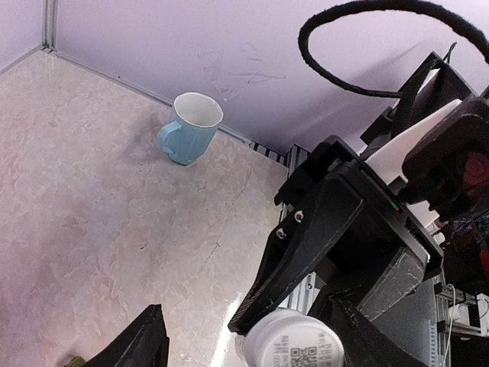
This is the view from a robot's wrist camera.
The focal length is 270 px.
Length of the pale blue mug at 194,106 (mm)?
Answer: 126 millimetres
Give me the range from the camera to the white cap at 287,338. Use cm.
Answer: 7.1 centimetres
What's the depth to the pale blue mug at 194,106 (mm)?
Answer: 437 millimetres
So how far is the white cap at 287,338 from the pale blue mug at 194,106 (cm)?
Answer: 41.8 centimetres
